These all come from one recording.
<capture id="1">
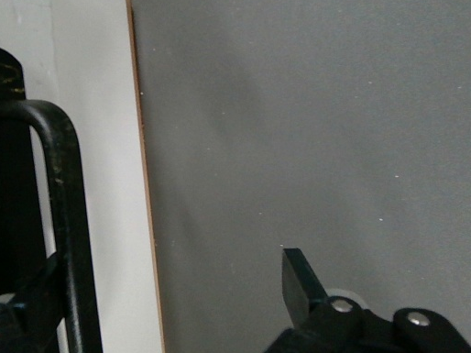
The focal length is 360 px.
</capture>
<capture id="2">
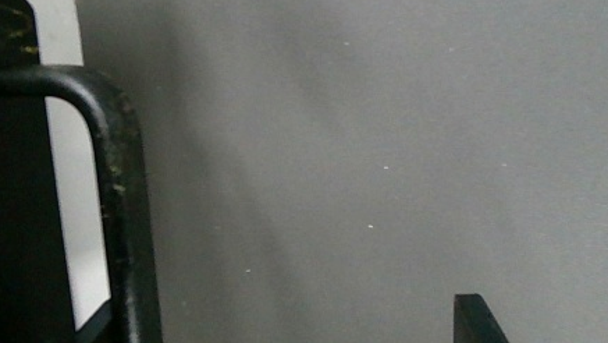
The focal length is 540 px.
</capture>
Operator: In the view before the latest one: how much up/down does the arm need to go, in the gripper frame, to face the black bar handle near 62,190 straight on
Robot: up: 0.049 metres
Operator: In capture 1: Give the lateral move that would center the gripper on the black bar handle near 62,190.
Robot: left: 0.036 metres
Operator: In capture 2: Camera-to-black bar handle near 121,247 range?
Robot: 0.121 metres
